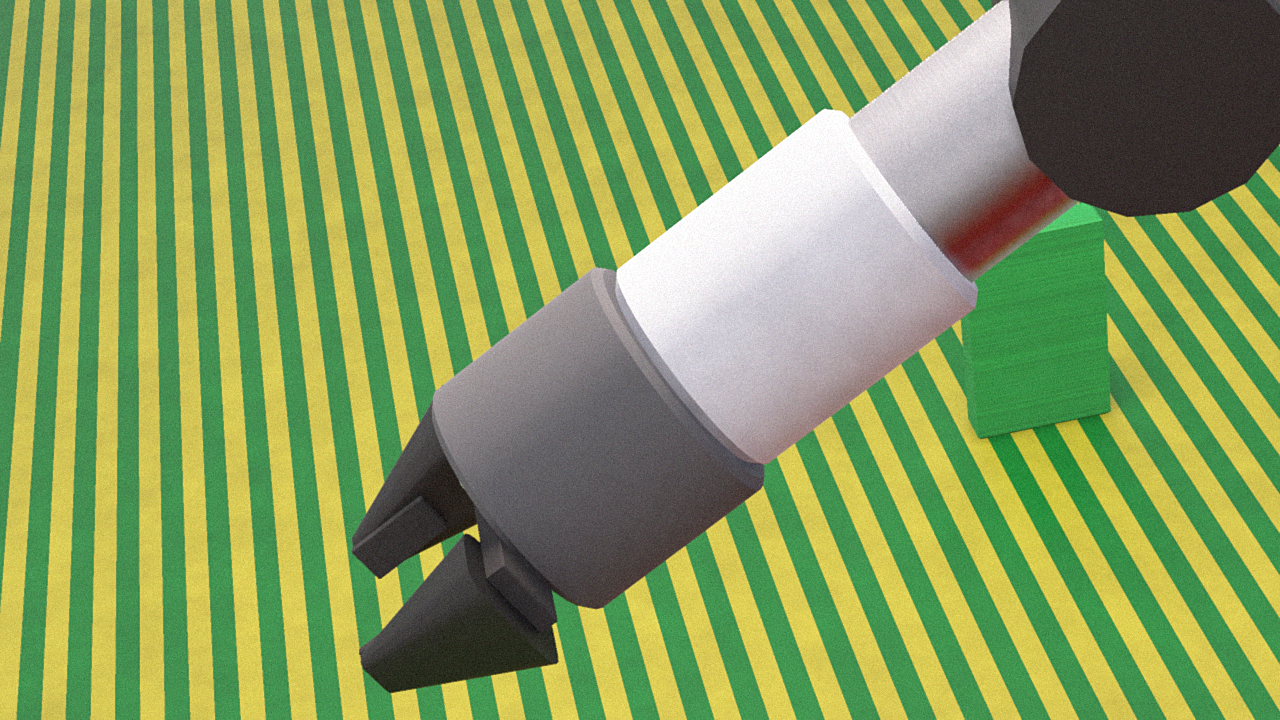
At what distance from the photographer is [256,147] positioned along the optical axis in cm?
305.0

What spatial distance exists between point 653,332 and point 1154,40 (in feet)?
0.454

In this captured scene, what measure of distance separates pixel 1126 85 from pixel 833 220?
7.6cm

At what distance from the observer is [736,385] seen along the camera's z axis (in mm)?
635

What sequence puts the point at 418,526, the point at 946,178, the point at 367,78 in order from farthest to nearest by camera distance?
1. the point at 367,78
2. the point at 418,526
3. the point at 946,178

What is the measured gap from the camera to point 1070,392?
2331 millimetres

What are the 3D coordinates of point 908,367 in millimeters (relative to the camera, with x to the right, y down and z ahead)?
(254, 7, 2462)

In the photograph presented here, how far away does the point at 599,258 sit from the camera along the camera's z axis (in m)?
2.718

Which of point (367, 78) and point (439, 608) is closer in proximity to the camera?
point (439, 608)

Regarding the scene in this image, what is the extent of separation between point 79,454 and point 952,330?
852 millimetres

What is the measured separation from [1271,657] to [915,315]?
1486 millimetres

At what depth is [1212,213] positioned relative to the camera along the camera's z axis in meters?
2.633

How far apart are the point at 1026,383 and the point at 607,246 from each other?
0.582 meters

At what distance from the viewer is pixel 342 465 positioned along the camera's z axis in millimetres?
2445

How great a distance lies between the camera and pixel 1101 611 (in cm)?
211.4

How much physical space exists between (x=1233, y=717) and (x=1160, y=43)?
4.793 feet

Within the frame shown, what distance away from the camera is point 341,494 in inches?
94.64

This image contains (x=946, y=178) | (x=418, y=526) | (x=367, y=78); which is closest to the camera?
(x=946, y=178)

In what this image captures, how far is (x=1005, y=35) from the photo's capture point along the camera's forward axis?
62.8 cm

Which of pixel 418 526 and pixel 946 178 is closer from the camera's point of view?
pixel 946 178

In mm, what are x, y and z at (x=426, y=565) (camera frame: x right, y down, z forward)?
(-188, 181, 2291)

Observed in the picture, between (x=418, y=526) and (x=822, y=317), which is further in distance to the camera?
(x=418, y=526)

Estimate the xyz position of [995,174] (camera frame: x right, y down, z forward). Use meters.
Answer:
(0.085, -0.045, 0.626)
